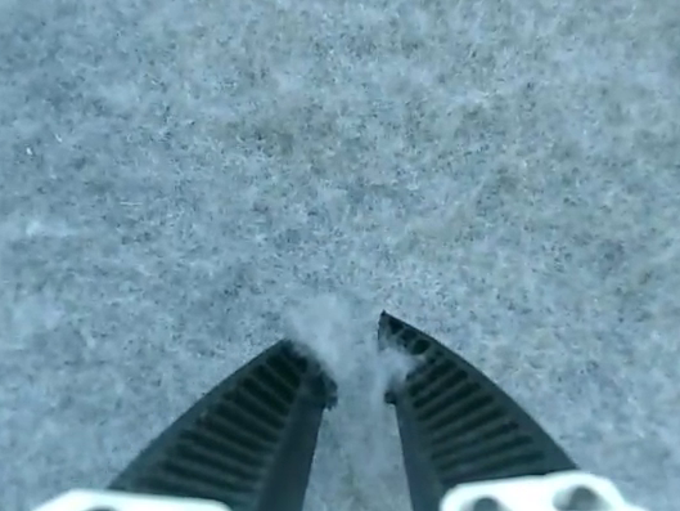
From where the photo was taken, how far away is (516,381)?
129 millimetres

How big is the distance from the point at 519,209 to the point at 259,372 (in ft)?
0.223

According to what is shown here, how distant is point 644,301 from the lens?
0.414ft

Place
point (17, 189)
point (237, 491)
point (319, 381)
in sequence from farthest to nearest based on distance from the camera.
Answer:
1. point (17, 189)
2. point (319, 381)
3. point (237, 491)

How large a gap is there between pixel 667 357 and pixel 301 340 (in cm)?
8.0

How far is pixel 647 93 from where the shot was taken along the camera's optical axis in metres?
0.129

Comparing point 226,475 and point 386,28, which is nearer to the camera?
point 226,475

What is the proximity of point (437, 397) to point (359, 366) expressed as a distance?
0.030 metres

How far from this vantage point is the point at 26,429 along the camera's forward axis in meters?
0.143

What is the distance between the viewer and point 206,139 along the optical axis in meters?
0.141

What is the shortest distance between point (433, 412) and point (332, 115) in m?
0.072

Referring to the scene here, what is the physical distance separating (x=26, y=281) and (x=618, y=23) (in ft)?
0.501

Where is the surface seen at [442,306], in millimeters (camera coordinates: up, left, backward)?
(-12, -23, -132)

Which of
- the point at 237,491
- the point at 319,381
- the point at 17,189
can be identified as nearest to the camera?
the point at 237,491

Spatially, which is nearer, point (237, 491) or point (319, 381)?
point (237, 491)

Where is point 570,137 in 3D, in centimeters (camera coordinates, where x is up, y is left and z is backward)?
(2.7, -5.2, -13.0)

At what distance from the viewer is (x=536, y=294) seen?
129 millimetres

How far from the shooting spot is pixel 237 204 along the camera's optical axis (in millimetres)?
139

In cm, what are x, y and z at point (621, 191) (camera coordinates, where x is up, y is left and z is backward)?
(1.4, -6.3, -12.8)

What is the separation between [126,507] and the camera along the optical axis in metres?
0.074

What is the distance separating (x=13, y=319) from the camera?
0.145m

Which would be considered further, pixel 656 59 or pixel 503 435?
pixel 656 59

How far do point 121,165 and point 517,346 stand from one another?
0.338ft
